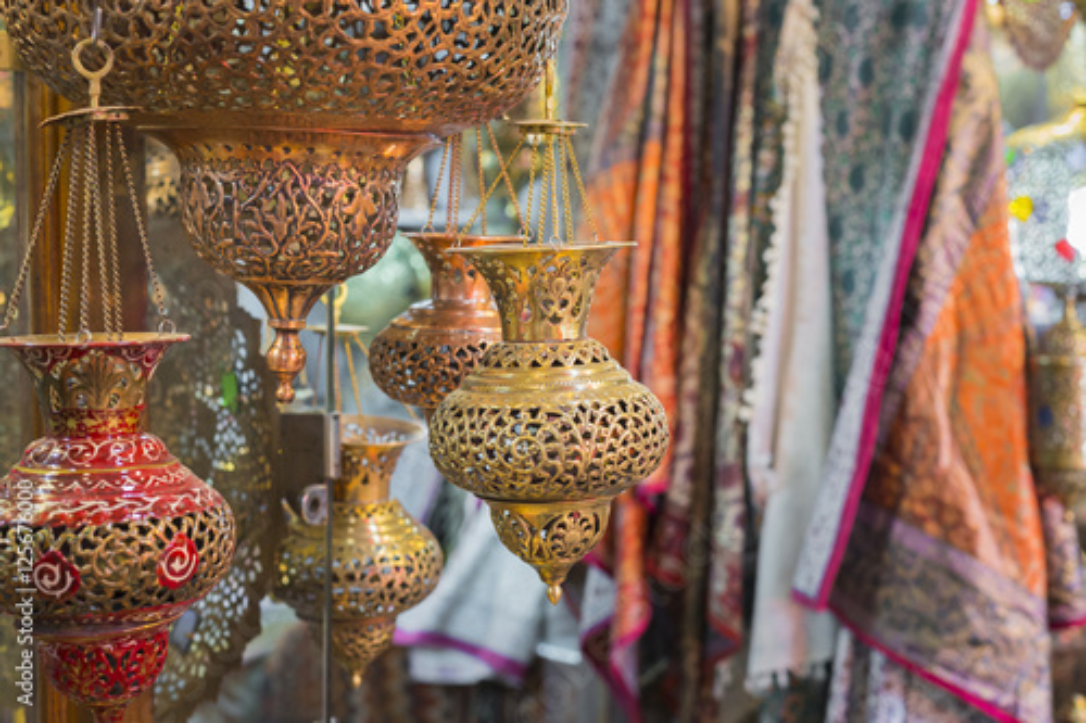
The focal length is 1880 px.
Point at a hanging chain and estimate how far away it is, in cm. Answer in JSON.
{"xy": [70, 235], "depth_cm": 165.5}
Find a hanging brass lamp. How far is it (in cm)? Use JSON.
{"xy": [548, 387], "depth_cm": 156.7}
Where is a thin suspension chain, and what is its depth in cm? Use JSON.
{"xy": [114, 237], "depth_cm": 157.7}
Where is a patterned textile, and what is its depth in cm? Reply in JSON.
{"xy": [956, 470], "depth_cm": 271.4}
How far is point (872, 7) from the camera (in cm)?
276.8
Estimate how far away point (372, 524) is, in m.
1.936
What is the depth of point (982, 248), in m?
2.696
